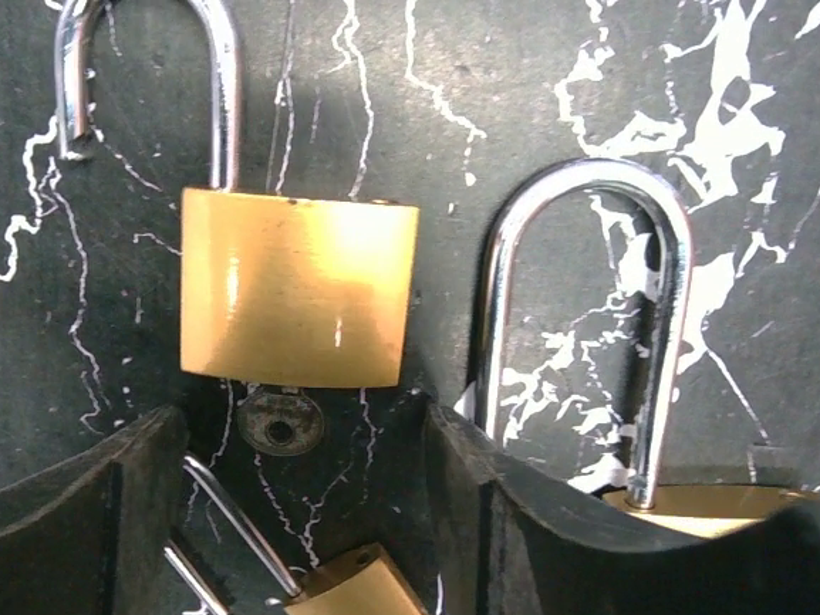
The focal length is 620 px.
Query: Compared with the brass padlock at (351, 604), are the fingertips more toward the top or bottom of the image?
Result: top
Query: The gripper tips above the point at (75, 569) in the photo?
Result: yep
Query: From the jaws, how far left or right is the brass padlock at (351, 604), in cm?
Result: right 1.2 cm
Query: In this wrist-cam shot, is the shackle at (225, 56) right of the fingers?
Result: nope
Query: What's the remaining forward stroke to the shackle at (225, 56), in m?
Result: approx. 0.044 m
